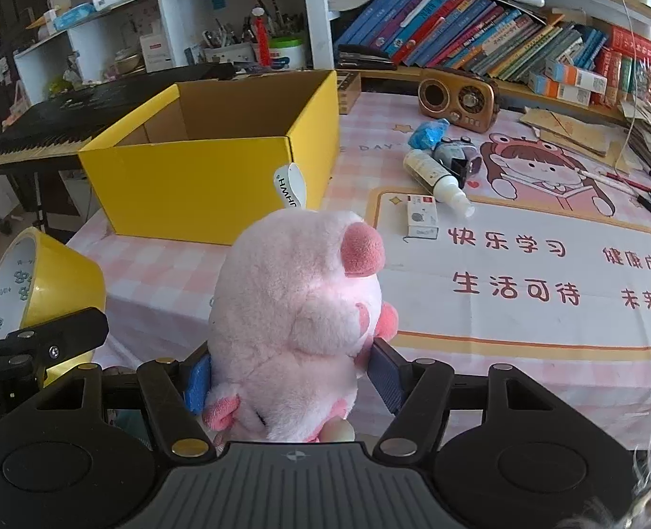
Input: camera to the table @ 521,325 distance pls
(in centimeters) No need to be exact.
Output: 26 cm.
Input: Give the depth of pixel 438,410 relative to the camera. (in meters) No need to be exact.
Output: 0.07 m.
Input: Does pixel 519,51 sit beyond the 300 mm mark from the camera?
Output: Yes.
